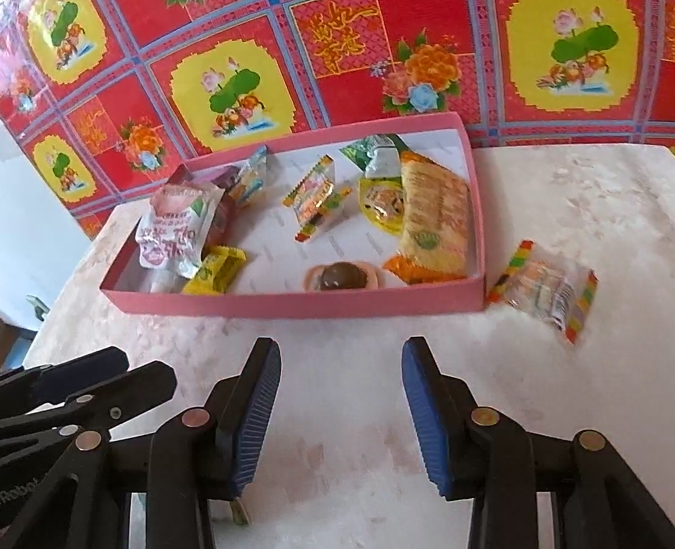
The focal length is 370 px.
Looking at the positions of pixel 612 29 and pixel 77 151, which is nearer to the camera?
pixel 612 29

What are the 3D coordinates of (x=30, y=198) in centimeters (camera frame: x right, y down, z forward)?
(-53.6, -12.1, 46.8)

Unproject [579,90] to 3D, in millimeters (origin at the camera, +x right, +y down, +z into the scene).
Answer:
(195, -144, 222)

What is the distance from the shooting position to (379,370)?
0.616 ft

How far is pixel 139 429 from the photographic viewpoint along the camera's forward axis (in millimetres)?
201

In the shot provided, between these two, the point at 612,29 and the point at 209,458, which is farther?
the point at 612,29

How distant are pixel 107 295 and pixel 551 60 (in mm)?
390

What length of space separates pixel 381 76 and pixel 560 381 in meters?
0.24

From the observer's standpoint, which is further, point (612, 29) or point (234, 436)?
point (612, 29)

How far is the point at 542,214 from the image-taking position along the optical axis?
0.714ft

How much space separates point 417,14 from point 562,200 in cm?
16.8

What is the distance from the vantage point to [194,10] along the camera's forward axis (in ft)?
0.74

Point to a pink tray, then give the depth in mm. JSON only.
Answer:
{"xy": [295, 304], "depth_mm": 208}

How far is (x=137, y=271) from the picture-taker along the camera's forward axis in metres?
0.29

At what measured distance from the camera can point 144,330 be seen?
257 mm

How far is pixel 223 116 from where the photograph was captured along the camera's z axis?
0.31 meters

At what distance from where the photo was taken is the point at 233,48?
9.96 inches

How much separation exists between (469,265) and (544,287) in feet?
0.15
